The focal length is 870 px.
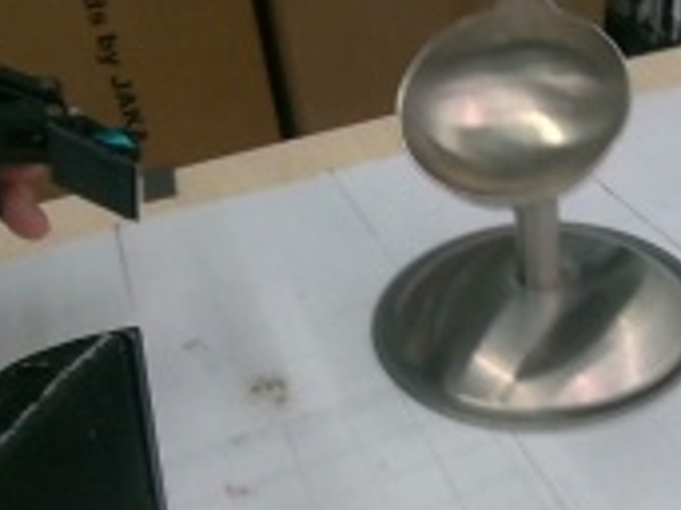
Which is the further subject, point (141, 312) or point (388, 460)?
point (141, 312)

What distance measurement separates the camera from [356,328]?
38.9 cm

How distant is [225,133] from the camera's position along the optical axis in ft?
6.31

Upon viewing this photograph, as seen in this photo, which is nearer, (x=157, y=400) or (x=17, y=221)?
(x=17, y=221)

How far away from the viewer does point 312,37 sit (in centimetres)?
178.2

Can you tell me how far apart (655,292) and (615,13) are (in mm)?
1957

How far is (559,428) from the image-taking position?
0.31 meters

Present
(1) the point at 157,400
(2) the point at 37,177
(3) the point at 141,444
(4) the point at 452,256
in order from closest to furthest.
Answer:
(3) the point at 141,444 < (2) the point at 37,177 < (1) the point at 157,400 < (4) the point at 452,256

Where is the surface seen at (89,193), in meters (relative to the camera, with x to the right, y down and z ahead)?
(-0.087, -0.021, 0.326)

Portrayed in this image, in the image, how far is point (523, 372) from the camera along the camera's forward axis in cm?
33.7

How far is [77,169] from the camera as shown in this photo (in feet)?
1.06

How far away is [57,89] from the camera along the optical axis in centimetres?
33.9

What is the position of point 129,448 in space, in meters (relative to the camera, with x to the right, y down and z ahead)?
(-0.021, 0.020, 0.090)

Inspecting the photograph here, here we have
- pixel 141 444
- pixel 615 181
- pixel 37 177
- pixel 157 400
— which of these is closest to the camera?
pixel 141 444

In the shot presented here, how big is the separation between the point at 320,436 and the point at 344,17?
154.1cm

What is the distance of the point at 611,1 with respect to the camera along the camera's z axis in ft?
6.96

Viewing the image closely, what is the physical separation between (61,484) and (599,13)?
2.06 meters

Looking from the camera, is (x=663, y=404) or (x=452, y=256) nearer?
(x=663, y=404)

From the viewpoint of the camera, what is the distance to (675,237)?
1.345 ft

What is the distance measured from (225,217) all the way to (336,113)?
1.41 m

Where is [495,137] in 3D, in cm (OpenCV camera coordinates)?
(4.7, -3.5, 25.9)

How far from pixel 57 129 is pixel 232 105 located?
1605 mm

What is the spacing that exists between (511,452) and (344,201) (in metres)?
0.22
